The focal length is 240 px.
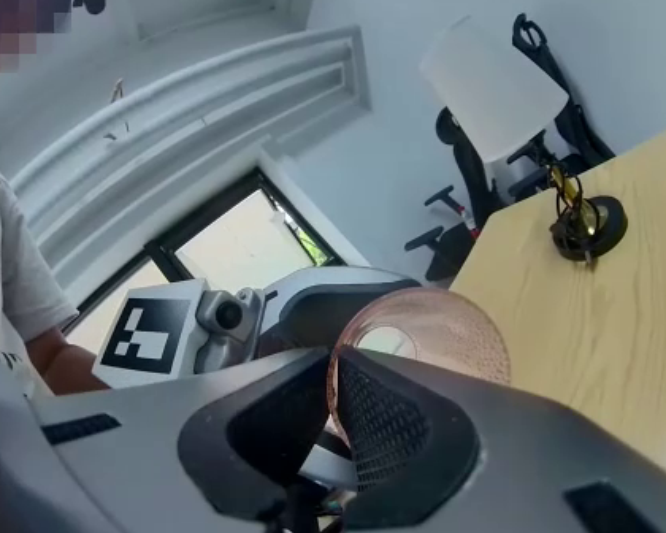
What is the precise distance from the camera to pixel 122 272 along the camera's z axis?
4.260 feet

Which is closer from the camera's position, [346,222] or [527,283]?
[527,283]

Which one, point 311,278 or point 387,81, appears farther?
point 387,81

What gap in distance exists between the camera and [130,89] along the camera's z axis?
3.627ft

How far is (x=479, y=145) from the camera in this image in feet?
0.92

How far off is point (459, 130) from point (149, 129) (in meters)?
1.51

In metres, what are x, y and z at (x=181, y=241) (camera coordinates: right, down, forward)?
(-0.985, -0.137, 1.409)

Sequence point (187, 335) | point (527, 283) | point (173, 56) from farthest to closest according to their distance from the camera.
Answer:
1. point (173, 56)
2. point (527, 283)
3. point (187, 335)

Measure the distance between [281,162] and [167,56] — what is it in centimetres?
135.0

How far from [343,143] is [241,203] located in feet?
2.83

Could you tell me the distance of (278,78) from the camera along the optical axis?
1.22 metres

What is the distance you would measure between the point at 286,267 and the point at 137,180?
1.18 metres

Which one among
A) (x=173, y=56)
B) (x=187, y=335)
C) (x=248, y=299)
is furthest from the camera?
(x=173, y=56)

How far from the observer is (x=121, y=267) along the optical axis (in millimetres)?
1284

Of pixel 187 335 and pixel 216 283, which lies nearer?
pixel 187 335

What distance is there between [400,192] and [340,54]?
1.16 meters

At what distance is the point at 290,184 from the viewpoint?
4.729ft

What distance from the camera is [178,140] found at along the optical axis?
112.4cm

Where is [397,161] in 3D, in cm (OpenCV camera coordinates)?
(49.9, -80.0, 169.2)

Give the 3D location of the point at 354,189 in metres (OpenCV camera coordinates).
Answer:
(0.146, -0.518, 1.562)

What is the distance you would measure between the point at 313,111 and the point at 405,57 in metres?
0.77

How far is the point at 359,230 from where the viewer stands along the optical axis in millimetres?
1460

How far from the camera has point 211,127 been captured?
1.24 metres
